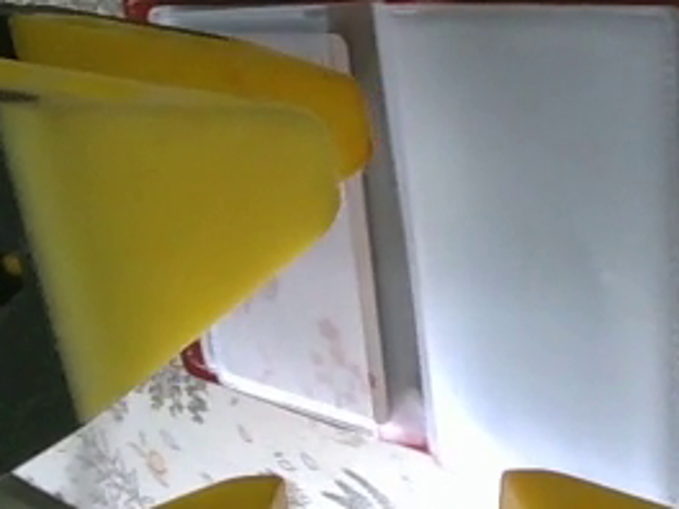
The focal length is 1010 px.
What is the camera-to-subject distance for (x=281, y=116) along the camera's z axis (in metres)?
0.120

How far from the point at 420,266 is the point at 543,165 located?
0.039 meters

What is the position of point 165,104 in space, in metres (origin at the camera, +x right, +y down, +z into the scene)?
(-0.020, -0.017, 0.114)

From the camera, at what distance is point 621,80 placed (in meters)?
0.155

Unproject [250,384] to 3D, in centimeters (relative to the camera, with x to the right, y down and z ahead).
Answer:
(-2.2, 3.1, 25.3)

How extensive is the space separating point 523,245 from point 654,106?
38mm

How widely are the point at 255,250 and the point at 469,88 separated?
70 mm

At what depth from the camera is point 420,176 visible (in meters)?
0.191

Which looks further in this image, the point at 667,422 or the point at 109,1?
the point at 109,1

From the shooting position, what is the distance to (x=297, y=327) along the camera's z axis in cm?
23.2

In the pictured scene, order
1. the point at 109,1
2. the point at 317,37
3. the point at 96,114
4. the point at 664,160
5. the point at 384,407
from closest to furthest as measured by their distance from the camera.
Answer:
the point at 96,114 < the point at 664,160 < the point at 317,37 < the point at 384,407 < the point at 109,1

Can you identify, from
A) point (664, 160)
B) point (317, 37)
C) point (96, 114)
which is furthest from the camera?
point (317, 37)

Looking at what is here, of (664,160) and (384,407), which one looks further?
(384,407)

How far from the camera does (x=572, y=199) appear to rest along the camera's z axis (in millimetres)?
169

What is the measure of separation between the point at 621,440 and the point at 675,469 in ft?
0.034

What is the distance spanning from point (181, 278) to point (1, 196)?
0.022 metres

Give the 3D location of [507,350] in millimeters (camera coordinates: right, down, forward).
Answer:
(32, 18, 190)

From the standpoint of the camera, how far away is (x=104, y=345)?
11.2 cm

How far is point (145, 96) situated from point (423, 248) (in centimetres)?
9.1

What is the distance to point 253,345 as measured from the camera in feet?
0.806

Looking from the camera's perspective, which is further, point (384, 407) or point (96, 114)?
point (384, 407)

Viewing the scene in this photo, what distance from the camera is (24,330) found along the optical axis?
0.110 m

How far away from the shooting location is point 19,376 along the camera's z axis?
112mm
